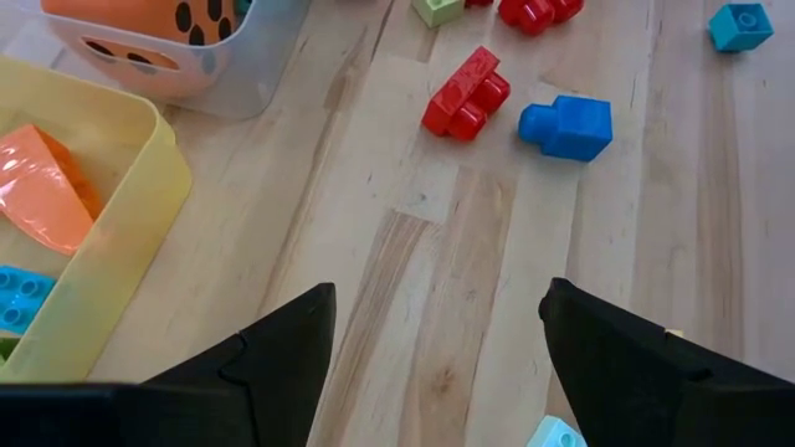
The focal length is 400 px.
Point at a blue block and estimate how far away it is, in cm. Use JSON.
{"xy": [569, 126], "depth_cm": 27.2}
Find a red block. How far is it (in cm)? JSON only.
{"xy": [470, 97], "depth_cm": 28.3}
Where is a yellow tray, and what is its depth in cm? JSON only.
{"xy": [108, 124], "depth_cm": 26.4}
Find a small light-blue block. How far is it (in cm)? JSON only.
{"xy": [26, 286], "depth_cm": 22.7}
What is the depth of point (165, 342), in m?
0.24
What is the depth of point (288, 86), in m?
0.30
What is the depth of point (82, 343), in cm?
21.8
